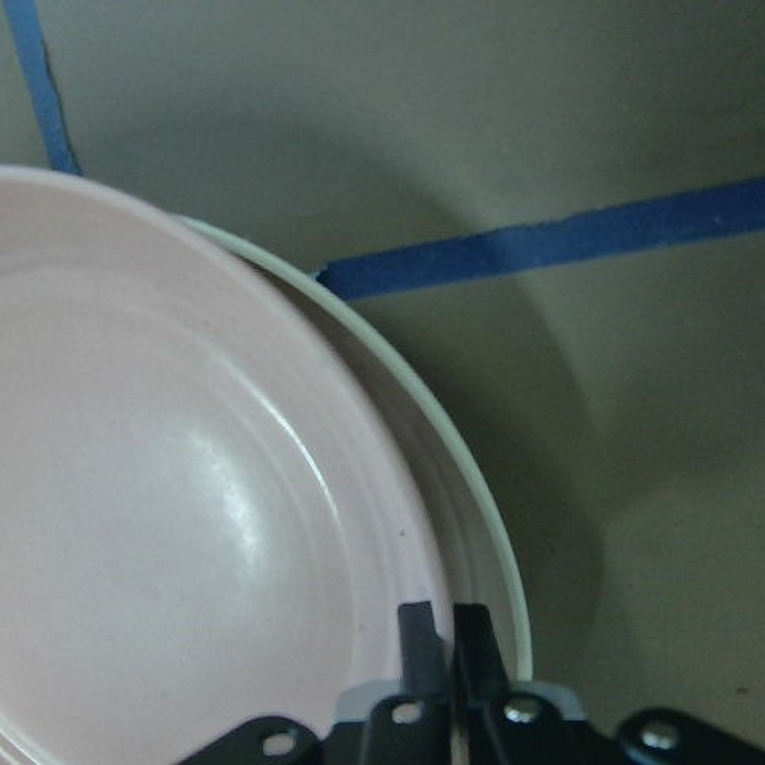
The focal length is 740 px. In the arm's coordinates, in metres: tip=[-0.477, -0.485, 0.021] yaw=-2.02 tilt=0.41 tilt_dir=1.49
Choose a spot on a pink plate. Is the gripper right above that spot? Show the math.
Pink plate: at (152, 529)
Going straight down, the gripper lands at: (479, 583)
Offset right in the image ≈ -0.071 m
Offset up in the image ≈ 0.019 m
Image right, in the arm's axes = (cos(yaw), sin(yaw)) = (cos(-2.02), sin(-2.02)) = (-0.434, -0.901)
Image up, in the arm's axes = (-sin(yaw), cos(yaw)) = (0.901, -0.434)
Move = offset right × image right + offset up × image up = -0.071 × (-0.434, -0.901) + 0.019 × (0.901, -0.434) = (0.048, 0.056) m
New position = tip + move = (-0.477, -0.485) + (0.048, 0.056) = (-0.429, -0.429) m
Length of the move = √(0.048² + 0.056²) = 0.074 m
Lined up (within 0.02 m)? 0.074 ≥ 0.02, so no
